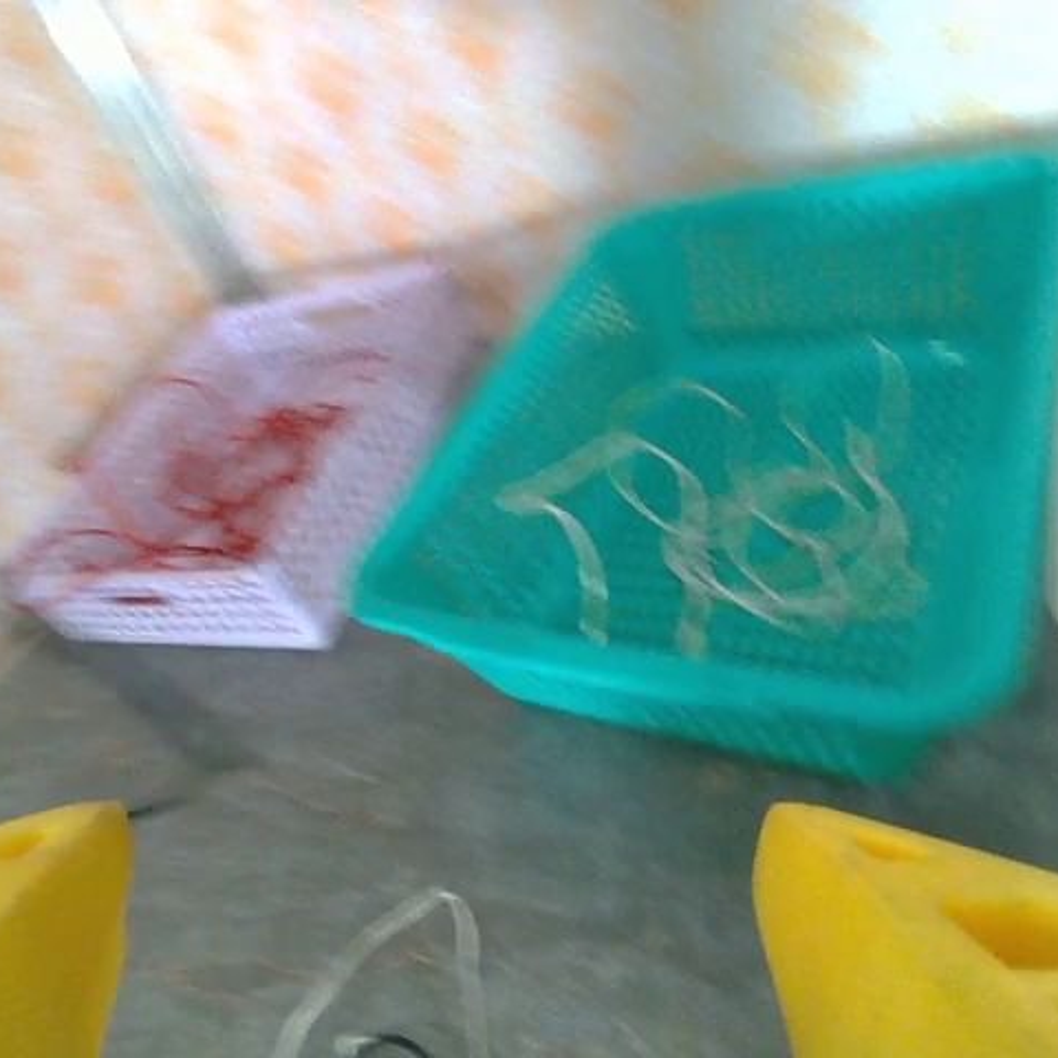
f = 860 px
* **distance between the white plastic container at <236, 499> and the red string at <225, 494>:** 20 mm.
